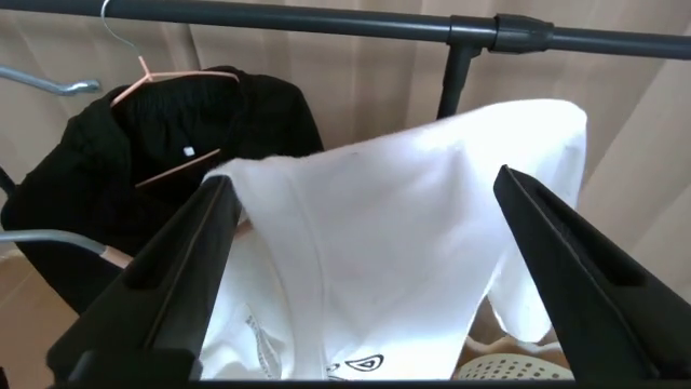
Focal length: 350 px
Does point (52, 200) fall at a range of less than 63 centimetres from the camera? True or false? -> true
Point (104, 163) closer than 20 centimetres to the lens? True or false? -> false
Tell me how far it is between point (274, 86) and point (104, 163). I need it in cm. -> 25.2
Camera distance of point (209, 164), in cm? -> 53.6
Distance from camera to point (543, 35): does it exceed 70 centimetres? True or false? -> false
I want to know how far point (219, 86) is from point (98, 159). I need it in cm. -> 18.4
what is distance of point (219, 86) to the camera
I need it in cm. -> 50.4
Let me check the distance from point (52, 200) to point (209, 164). I need it in cm. -> 19.6
